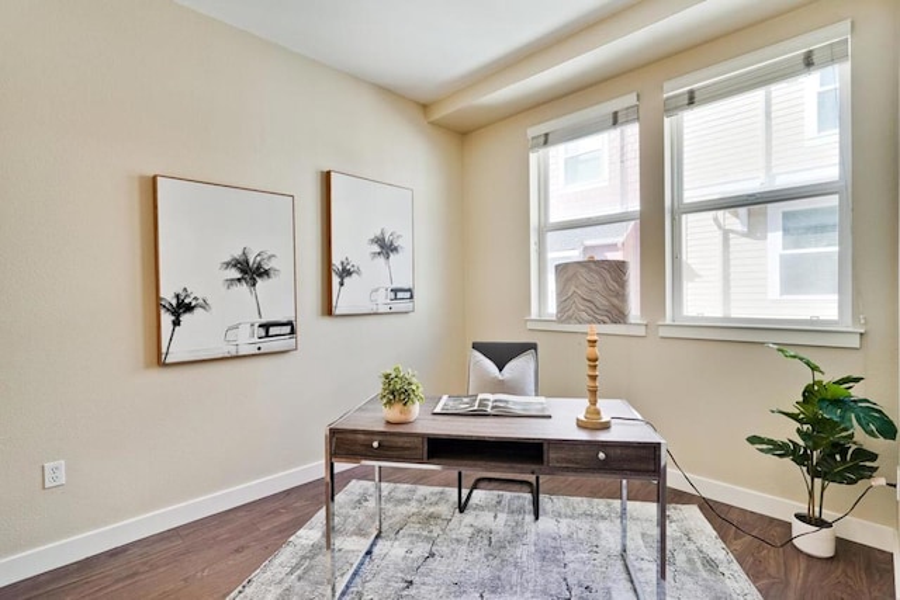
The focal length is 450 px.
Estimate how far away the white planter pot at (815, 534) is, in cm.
204.1
